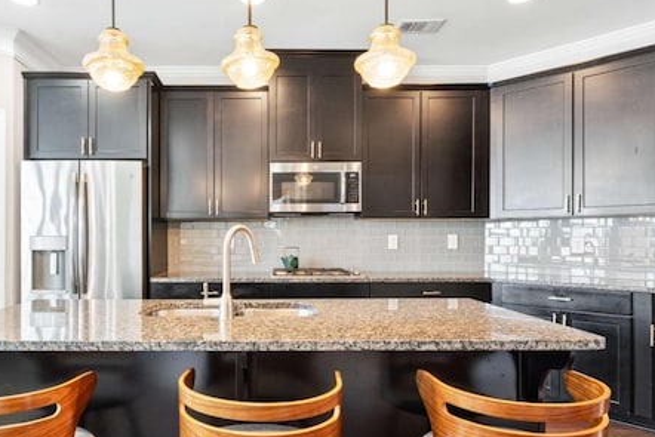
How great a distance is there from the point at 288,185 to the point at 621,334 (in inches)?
95.3

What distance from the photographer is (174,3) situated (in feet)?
10.1

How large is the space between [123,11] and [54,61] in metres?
1.21

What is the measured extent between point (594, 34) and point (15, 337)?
4033mm

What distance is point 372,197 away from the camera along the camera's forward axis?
3.90 m

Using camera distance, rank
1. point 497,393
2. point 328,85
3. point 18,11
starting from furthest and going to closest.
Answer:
point 328,85, point 18,11, point 497,393

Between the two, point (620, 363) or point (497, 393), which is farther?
point (620, 363)

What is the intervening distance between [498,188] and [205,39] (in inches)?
97.6

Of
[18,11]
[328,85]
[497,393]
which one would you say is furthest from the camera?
[328,85]

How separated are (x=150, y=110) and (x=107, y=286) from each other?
51.5 inches

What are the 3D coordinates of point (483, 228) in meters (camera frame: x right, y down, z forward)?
(1.32, 0.10, 4.33)

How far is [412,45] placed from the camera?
12.5 ft

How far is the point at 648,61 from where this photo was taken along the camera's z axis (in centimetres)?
344

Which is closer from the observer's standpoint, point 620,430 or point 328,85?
point 620,430

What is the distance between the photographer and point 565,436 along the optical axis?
1.22 meters

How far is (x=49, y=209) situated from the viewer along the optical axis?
325 cm

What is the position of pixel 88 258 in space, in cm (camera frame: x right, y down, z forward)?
(-163, 27, 323)

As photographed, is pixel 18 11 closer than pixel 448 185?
Yes

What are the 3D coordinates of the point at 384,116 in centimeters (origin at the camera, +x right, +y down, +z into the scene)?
(43, -79, 394)

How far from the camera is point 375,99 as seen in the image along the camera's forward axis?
3927mm

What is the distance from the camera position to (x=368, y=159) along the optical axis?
153 inches

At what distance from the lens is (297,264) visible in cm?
401

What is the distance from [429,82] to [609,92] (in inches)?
50.8
